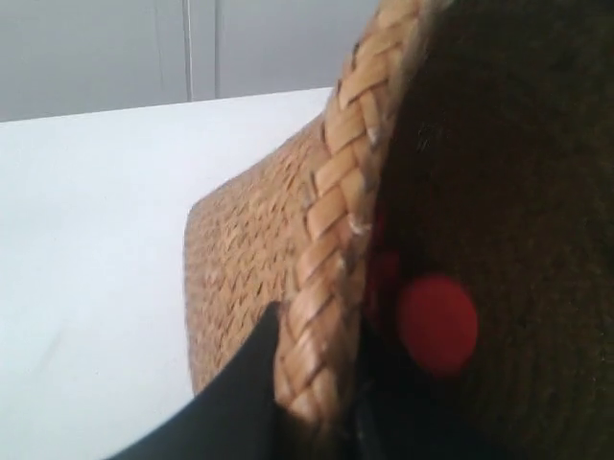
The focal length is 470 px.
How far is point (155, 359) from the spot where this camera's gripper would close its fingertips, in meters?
0.33

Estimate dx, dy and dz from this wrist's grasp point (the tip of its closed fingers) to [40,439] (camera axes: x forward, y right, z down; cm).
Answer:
(23.6, -19.9, 14.0)

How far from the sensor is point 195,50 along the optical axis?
946 millimetres

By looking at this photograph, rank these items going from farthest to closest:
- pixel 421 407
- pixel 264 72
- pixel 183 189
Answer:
1. pixel 264 72
2. pixel 183 189
3. pixel 421 407

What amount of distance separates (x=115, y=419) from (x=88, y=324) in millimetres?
92

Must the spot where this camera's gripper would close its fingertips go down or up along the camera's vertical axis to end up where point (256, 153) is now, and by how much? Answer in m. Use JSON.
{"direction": "up", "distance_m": 0.105}

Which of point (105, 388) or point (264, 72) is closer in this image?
point (105, 388)

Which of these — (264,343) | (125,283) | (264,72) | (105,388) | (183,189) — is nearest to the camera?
(264,343)

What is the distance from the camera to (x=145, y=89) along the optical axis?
0.93 m

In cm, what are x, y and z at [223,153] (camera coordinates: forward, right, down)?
(61.5, -10.7, -7.2)

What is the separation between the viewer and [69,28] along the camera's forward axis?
81.3 cm

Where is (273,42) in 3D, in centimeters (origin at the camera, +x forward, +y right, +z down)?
(101.4, -6.7, -35.5)

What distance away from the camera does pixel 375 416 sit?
0.228 ft

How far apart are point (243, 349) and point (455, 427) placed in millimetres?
41

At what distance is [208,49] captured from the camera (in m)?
0.96

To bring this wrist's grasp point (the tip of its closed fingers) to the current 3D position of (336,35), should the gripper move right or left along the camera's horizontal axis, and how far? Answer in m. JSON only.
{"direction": "right", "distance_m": 0.068}

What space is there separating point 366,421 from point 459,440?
0.042 feet

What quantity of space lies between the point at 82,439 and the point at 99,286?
0.14 meters

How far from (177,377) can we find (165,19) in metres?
0.69

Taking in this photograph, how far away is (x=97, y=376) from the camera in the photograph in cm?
39.4

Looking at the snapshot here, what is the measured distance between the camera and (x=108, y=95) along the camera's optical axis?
35.74 inches

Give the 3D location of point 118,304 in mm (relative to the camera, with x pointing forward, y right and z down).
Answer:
(442, -174, 89)

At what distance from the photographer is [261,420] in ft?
0.22

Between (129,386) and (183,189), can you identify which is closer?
(129,386)

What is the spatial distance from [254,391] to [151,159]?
551 millimetres

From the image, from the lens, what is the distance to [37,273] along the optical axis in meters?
0.45

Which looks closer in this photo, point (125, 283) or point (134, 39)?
point (125, 283)
